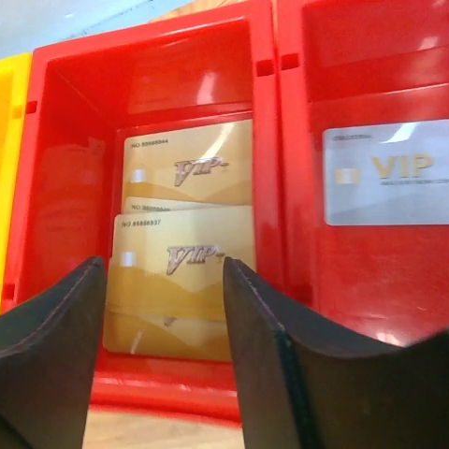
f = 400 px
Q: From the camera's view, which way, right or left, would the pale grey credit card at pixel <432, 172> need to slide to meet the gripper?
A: Left
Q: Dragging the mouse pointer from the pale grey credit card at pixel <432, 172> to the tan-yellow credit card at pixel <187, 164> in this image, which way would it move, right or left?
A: Left
